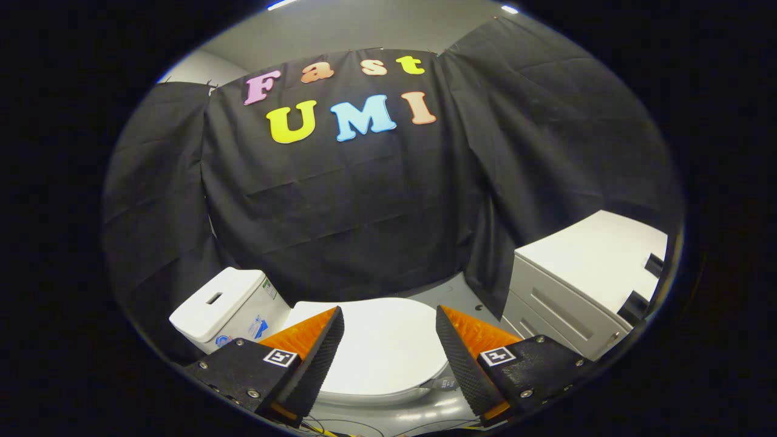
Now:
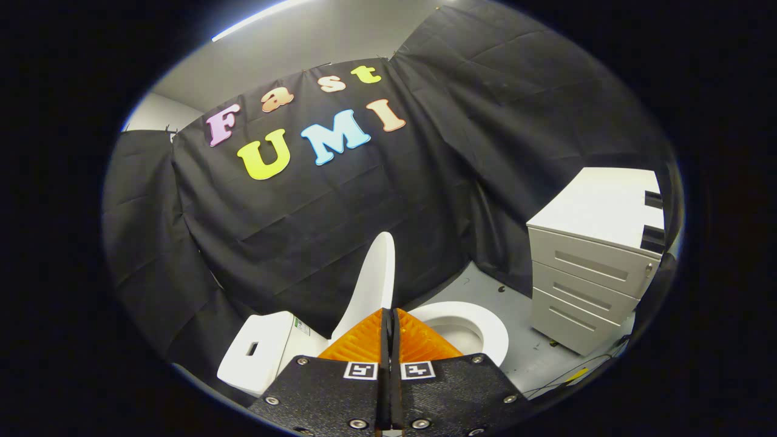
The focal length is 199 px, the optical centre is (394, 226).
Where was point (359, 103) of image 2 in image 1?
[395, 91]
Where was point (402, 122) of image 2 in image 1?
[432, 118]
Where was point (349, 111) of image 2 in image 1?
[383, 97]
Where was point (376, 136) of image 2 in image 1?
[402, 126]
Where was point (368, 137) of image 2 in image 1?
[394, 125]
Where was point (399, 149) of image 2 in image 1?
[422, 143]
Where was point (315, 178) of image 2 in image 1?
[332, 153]
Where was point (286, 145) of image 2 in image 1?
[313, 116]
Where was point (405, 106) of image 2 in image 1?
[441, 103]
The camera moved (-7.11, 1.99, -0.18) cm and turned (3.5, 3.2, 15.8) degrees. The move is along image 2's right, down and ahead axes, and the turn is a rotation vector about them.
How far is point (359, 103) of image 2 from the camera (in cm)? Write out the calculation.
Same point in image 1: (395, 91)
Lens distortion: too large to triangulate
Depth by eye ~ 111.2 cm
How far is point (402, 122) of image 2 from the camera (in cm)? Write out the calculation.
Same point in image 1: (432, 118)
Lens distortion: too large to triangulate
Depth by eye ~ 117.9 cm
